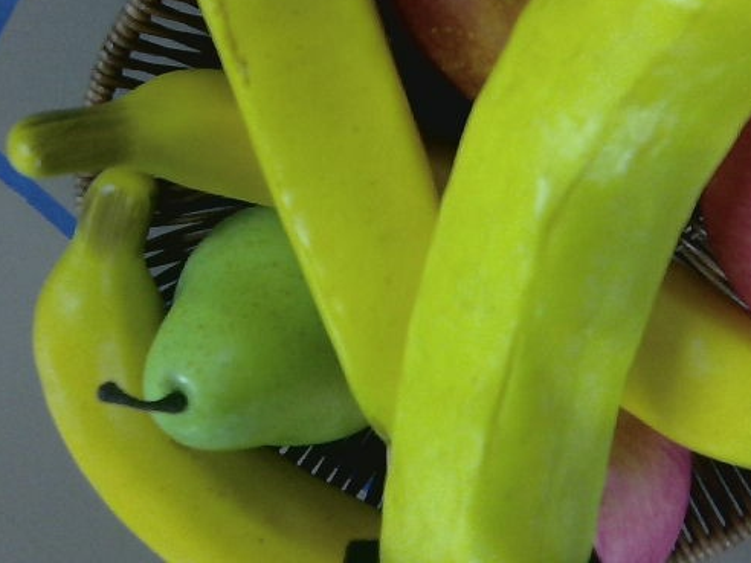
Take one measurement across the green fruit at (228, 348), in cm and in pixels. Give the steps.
True span ≈ 5.6 cm
Opposite edges: (190, 257), (270, 445)
Apparent span = √((270 - 190)² + (445 - 257)²) = 204 px
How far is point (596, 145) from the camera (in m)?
0.097
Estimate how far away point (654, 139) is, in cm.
9.8
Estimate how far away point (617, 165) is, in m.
0.097
